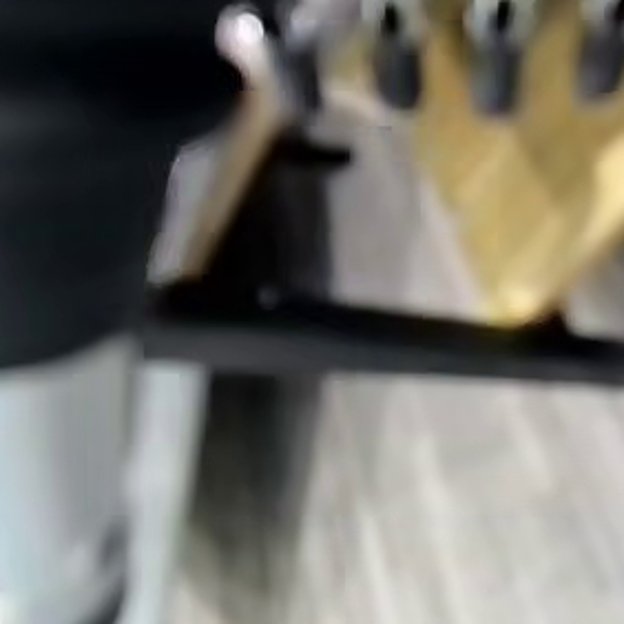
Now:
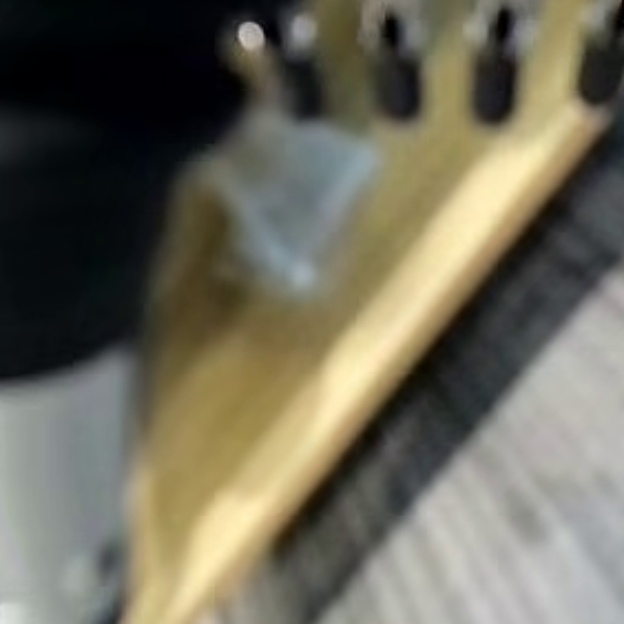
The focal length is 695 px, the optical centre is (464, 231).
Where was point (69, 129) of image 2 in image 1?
on the gripper
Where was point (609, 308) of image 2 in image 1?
out of view
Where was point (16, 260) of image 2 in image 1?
on the gripper
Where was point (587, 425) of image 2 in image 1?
out of view
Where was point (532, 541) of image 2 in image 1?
out of view
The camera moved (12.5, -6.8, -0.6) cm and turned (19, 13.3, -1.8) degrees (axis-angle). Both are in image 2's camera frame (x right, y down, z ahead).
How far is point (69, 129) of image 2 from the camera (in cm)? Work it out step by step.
Match in image 1: it moves with the camera, so can't triangulate
Depth by eye ≈ 7.6 cm
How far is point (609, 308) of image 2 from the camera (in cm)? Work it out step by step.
Match in image 1: out of view, so can't triangulate
Depth by eye ≈ 38.3 cm
